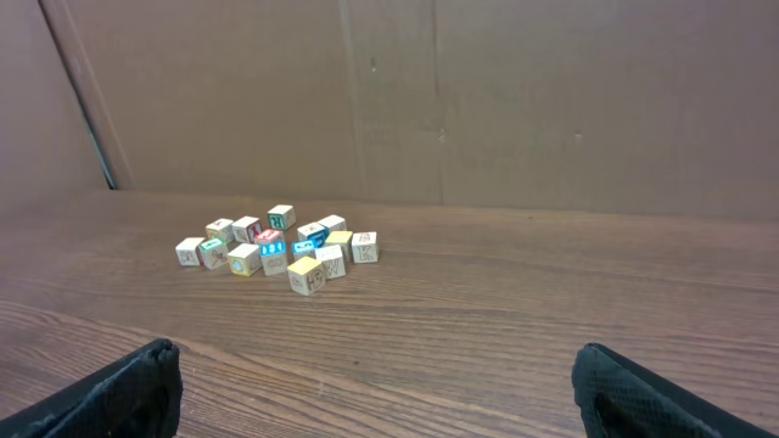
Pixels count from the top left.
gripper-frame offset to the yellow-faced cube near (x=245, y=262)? 18.1 centimeters to the left / 18.8 centimeters down / 35.9 centimeters forward
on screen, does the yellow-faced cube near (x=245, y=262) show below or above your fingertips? above
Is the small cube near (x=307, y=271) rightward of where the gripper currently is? no
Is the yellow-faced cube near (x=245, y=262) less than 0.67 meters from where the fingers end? yes
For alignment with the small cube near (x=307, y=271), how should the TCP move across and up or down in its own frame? 9.1 centimeters to the left / 17.1 centimeters down
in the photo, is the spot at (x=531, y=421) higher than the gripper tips no
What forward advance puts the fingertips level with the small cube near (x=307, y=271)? 30.9 centimeters
